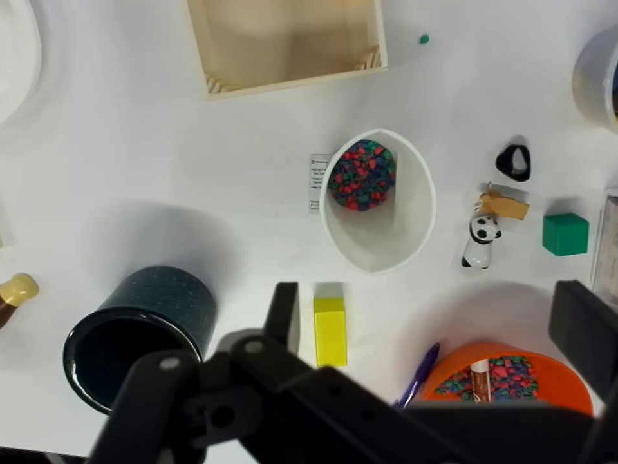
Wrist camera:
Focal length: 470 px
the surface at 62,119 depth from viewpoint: 16.1 inches.
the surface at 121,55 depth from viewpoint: 15.4 inches.
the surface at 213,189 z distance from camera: 16.8 inches.
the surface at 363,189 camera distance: 16.1 inches.
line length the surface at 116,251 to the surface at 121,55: 6.8 inches.
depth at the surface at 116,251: 17.7 inches.
